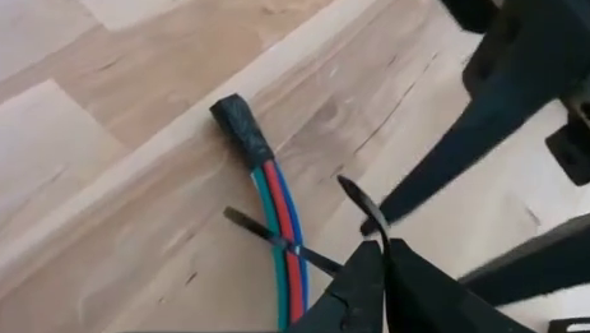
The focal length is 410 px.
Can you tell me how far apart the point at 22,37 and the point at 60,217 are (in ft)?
0.255

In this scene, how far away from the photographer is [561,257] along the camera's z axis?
10.0cm

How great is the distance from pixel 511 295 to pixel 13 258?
163 mm

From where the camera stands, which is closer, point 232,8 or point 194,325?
point 194,325

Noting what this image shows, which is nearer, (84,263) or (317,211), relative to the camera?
(84,263)

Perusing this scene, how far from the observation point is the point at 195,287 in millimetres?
175

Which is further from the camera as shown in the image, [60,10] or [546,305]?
[546,305]

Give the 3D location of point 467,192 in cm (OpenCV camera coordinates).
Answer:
(11.6, 1.7, 26.7)

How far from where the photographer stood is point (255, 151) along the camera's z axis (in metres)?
0.204

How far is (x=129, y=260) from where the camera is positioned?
169mm

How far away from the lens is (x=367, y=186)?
23.3cm

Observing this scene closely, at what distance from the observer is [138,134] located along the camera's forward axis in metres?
0.189

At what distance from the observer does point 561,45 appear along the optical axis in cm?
10.4

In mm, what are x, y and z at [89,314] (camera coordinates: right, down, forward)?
(-74, 54, 156)

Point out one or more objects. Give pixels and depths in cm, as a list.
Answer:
- thin dark ziptie [269,236]: 19.6 cm

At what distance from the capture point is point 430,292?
71mm

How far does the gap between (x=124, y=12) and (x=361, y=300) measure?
193 mm
